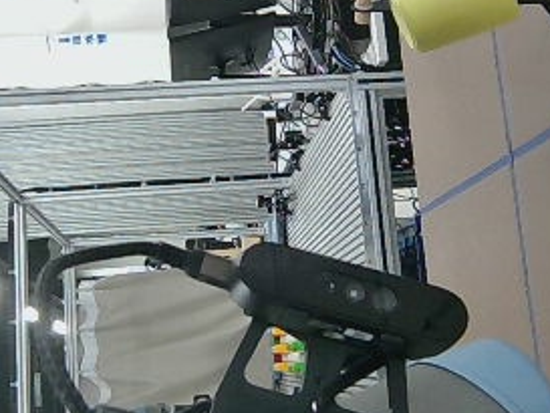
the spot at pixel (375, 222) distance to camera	2.136 meters
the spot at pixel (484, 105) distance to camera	1.060 meters
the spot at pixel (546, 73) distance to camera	0.873 meters
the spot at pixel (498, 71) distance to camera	1.005 meters
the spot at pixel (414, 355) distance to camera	0.326 meters
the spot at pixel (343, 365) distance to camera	0.332 meters
